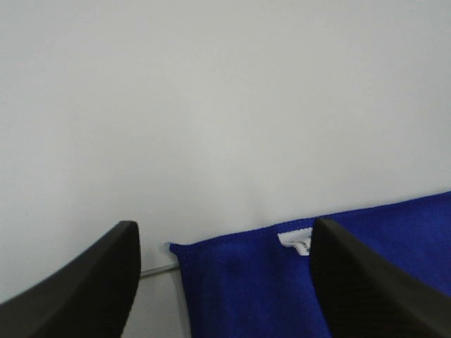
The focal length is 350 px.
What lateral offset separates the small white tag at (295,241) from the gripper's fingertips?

0.043 meters right to line up with the small white tag at (295,241).

